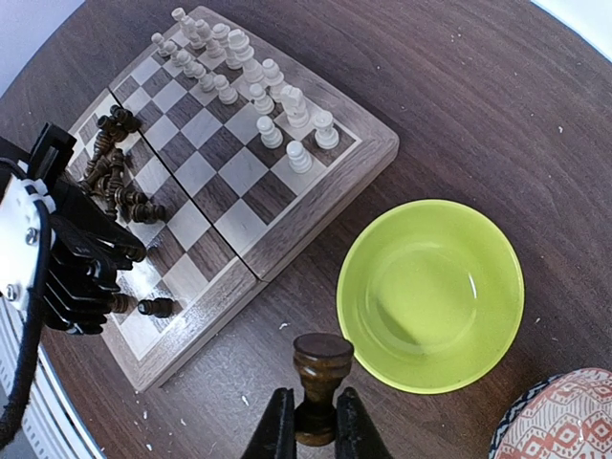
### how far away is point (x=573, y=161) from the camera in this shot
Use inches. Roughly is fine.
9 in

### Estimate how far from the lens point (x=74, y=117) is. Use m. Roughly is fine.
0.33 m

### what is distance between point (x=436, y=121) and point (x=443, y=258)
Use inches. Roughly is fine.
5 in

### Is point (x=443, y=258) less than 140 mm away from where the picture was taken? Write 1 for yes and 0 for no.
0

